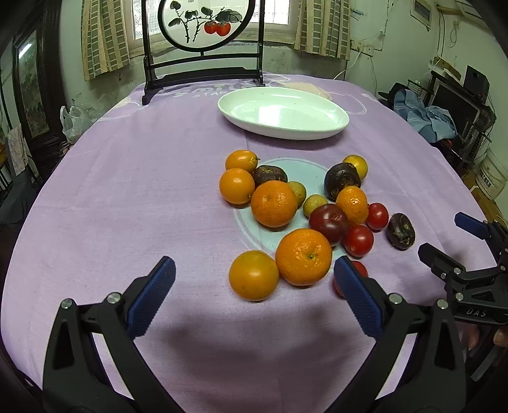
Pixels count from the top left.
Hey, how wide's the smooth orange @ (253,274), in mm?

36

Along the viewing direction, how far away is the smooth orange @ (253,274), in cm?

12.4

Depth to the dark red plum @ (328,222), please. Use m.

0.154

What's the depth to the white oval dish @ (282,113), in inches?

14.4

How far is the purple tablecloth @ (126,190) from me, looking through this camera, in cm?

21.3

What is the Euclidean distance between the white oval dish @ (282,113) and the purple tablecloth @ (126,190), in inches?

12.4

